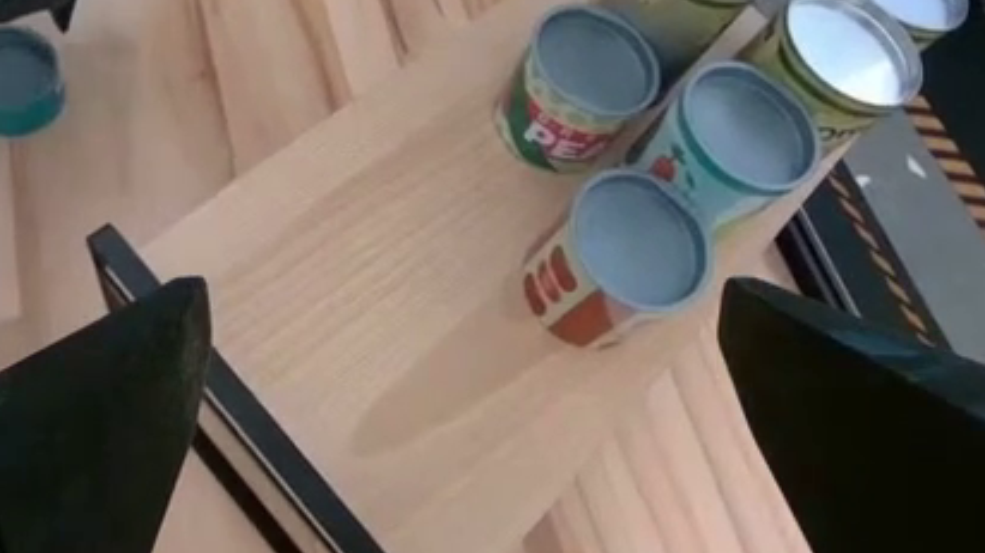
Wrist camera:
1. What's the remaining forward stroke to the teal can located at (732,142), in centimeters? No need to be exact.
Projected onto the approach axis, the distance from the fingertips to the teal can located at (732,142) comes to 22cm.
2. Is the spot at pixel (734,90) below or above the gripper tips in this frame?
In the frame, the spot at pixel (734,90) is above the gripper tips.
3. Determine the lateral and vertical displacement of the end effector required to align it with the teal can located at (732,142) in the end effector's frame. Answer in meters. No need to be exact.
The in-plane displacement from the gripper axis to the teal can located at (732,142) amounts to 0.13m to the right and 0.05m down.
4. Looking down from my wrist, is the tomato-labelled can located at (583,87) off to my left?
nope
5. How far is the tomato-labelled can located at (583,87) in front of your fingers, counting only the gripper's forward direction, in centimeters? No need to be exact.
Counting only the direction the gripper points, the tomato-labelled can located at (583,87) is ahead of the jaw tips by 26cm.
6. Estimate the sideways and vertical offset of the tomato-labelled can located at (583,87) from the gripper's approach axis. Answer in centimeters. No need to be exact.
To center the tomato-labelled can located at (583,87) on the tool axis, the gripper moves 7cm to the right and 3cm down.
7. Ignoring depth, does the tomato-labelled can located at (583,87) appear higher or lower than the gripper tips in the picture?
The tomato-labelled can located at (583,87) is higher in the picture.
